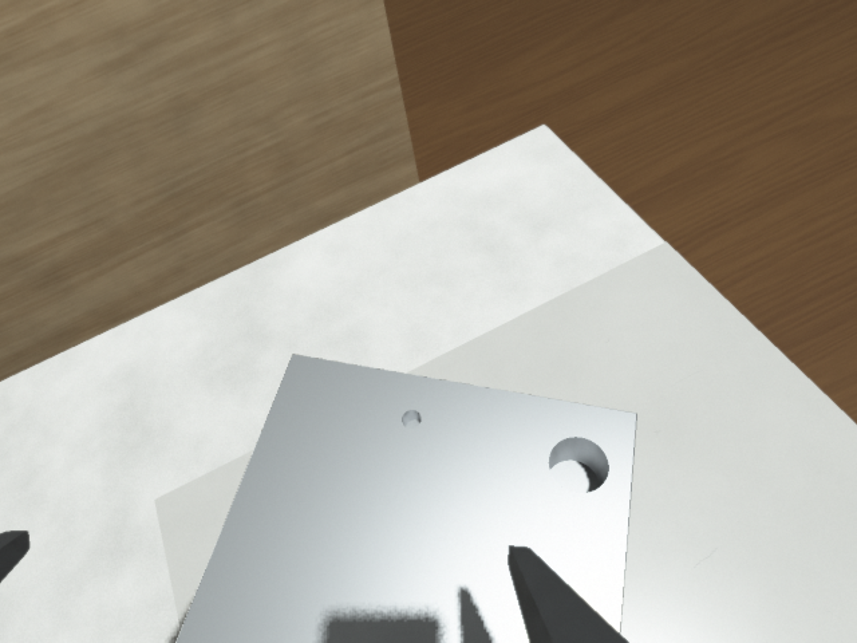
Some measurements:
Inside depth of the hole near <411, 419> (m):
0.010
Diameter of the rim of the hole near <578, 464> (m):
0.021
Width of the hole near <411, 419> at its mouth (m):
0.008
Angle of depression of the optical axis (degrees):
57
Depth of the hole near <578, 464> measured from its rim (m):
0.027
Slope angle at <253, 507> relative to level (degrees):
0
